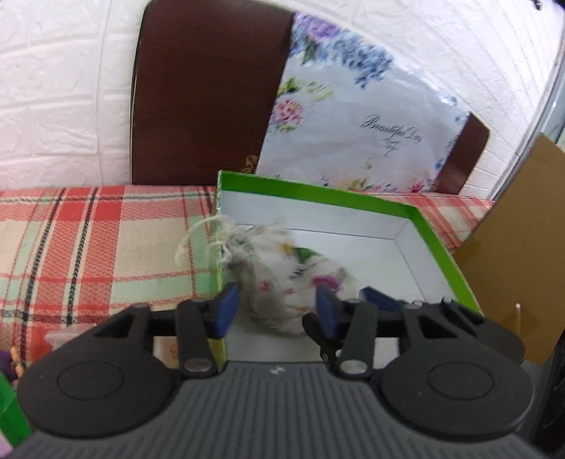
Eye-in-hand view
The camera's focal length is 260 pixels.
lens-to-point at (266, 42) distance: 247 millimeters.
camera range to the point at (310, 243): 317 millimeters.
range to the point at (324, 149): 386 millimeters.
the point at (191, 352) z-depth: 65 millimeters.
